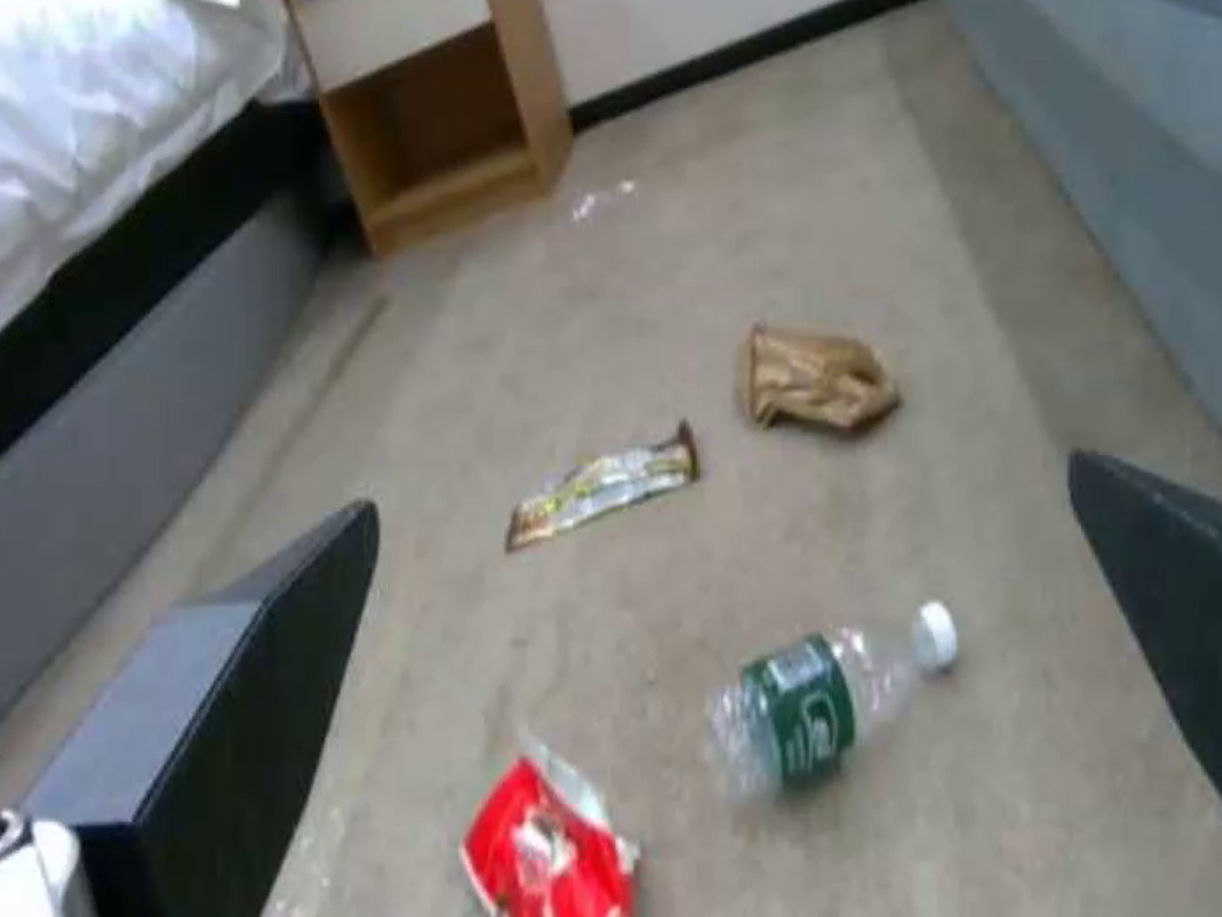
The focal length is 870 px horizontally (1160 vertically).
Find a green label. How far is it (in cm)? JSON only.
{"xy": [801, 679], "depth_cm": 53.9}
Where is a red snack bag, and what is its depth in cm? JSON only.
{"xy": [549, 864], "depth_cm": 53.2}
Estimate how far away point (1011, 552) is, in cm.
65.0
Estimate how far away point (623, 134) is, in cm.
184.4
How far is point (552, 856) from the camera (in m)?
0.535
